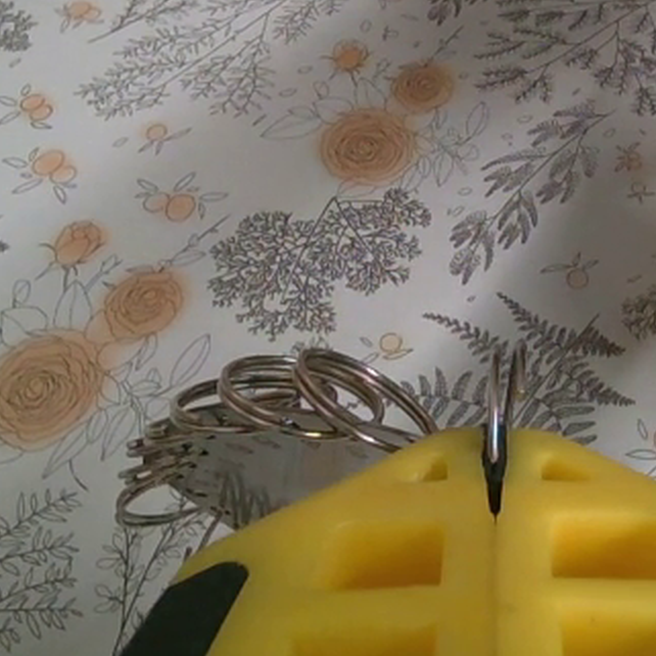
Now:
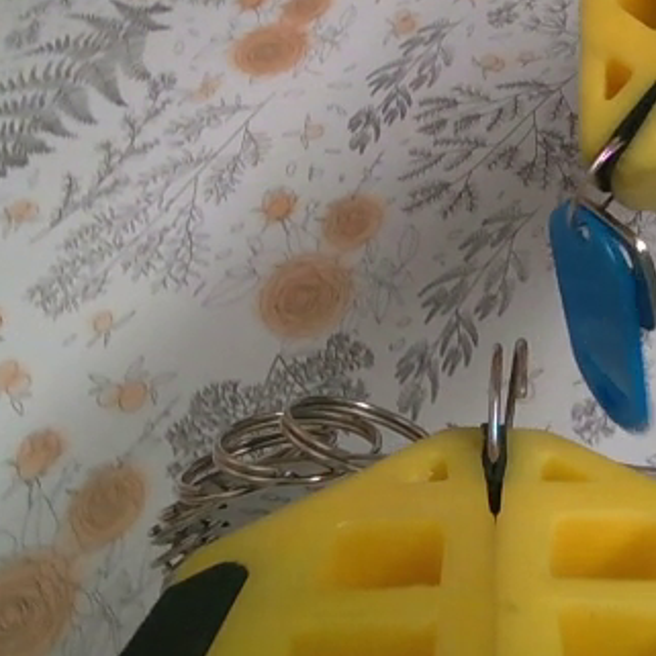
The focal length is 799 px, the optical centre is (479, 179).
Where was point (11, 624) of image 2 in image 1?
[35, 395]
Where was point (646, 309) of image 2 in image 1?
moved
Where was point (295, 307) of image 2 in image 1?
[355, 156]
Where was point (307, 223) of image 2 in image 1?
[376, 80]
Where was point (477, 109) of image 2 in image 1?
[561, 7]
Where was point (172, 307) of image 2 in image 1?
[230, 131]
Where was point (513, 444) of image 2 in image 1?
on the gripper
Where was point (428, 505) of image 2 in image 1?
on the gripper
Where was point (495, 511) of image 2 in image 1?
on the gripper
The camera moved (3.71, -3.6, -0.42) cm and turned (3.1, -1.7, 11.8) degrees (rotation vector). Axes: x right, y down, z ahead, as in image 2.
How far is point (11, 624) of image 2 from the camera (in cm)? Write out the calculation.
Match in image 1: (35, 395)
Lens distortion: too large to triangulate
Depth ≈ 26.5 cm
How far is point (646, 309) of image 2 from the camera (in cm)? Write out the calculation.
Match in image 1: it moved, so can't triangulate
Depth ≈ 12.5 cm
